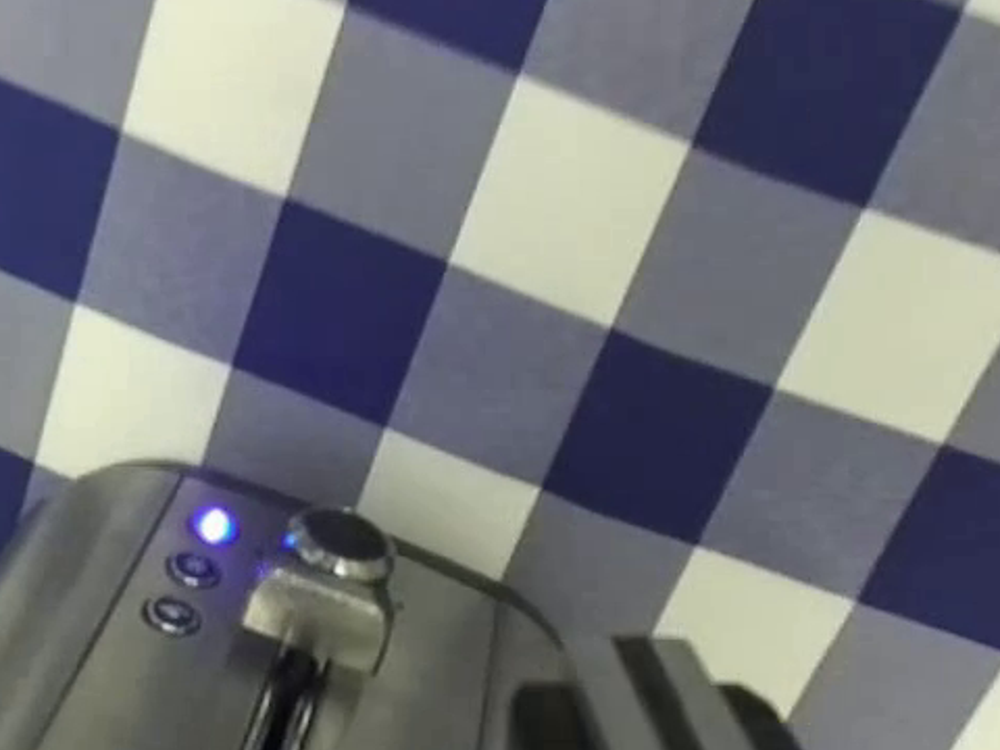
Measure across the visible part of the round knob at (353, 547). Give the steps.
Real size ≈ 2.5 cm
Edge pixels: (289, 526), (392, 560)
Size in the image = √((392 - 289)² + (560 - 526)²) = 108 px
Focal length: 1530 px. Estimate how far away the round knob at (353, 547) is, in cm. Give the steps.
Depth = focal length × real size / size in the image = 1530 × 2.5 / 108 = 35.4 cm
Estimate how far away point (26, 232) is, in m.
0.377
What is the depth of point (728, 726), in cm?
15.0
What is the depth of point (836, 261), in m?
0.349
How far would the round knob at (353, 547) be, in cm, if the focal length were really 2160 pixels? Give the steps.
Depth = focal length × real size / size in the image = 2160 × 2.5 / 108 = 50.0 cm
